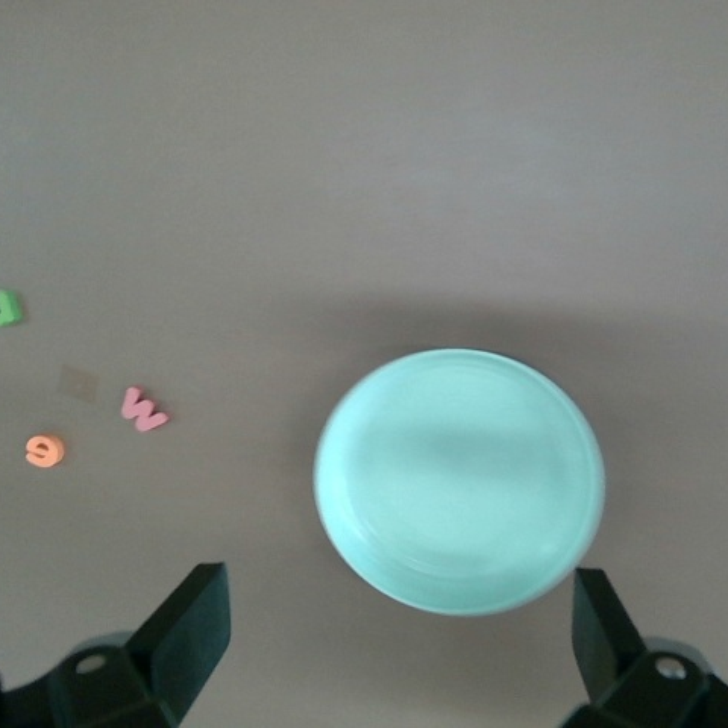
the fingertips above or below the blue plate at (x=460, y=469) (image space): Below.
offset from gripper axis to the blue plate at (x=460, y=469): Right 2.4 centimetres, down 4.6 centimetres.
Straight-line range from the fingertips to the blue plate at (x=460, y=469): 26.7 centimetres.
